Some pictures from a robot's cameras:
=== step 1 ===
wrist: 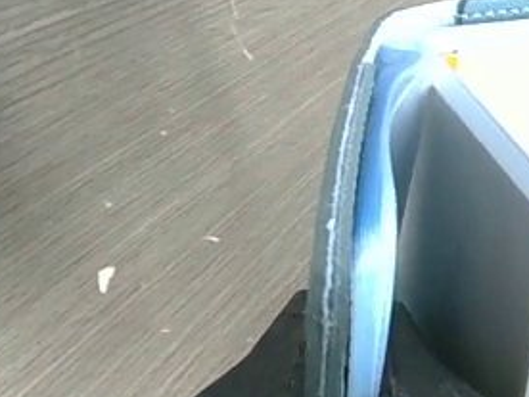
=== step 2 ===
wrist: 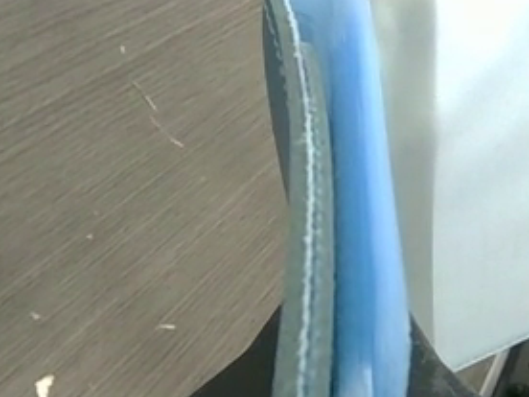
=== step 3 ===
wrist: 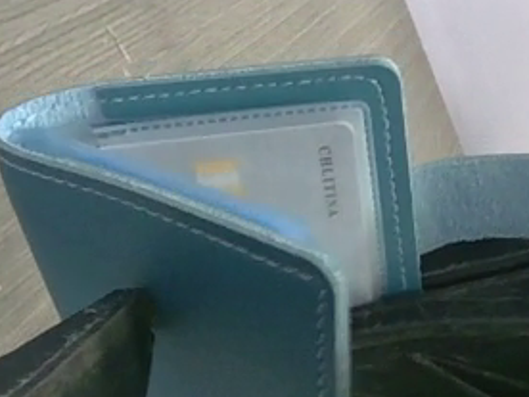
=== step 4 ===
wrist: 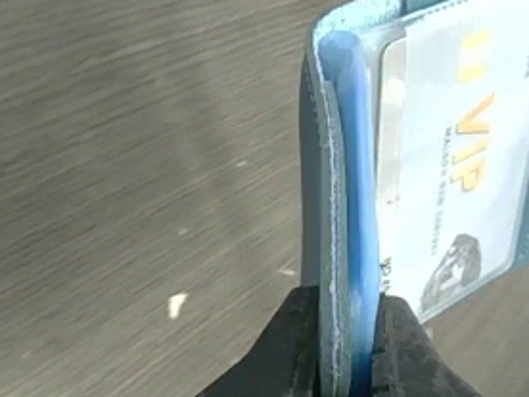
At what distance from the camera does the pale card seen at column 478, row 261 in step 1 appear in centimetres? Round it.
Approximately 11 cm.
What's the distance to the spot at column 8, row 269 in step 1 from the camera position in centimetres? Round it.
About 27 cm.
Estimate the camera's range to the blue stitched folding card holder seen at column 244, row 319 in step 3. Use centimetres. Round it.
About 13 cm.
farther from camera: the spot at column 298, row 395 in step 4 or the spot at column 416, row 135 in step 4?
I think the spot at column 416, row 135 in step 4.
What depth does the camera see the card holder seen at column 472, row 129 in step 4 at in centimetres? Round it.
Its depth is about 19 cm.
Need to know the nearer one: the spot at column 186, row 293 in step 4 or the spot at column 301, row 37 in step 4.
The spot at column 186, row 293 in step 4.
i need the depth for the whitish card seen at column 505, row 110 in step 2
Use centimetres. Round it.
The depth is 14 cm.
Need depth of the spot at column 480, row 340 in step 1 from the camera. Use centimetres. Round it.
The depth is 11 cm.
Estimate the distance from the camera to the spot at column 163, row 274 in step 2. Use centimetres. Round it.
The camera is 38 cm from the spot at column 163, row 274 in step 2.
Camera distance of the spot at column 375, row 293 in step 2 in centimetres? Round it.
The camera is 8 cm from the spot at column 375, row 293 in step 2.
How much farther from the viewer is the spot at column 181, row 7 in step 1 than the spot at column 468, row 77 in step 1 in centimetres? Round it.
The spot at column 181, row 7 in step 1 is 21 cm farther back.
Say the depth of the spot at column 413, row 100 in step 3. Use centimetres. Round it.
It's roughly 66 cm from the lens.
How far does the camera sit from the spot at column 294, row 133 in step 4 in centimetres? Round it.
37 cm from the camera.
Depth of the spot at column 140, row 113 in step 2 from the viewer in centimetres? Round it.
Depth: 40 cm.
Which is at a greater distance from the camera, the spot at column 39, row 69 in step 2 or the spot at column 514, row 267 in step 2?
That's the spot at column 39, row 69 in step 2.
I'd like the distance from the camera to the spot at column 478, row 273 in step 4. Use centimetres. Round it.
23 cm or so.
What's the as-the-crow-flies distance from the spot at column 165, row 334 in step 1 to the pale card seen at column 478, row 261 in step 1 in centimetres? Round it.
Estimated: 23 cm.
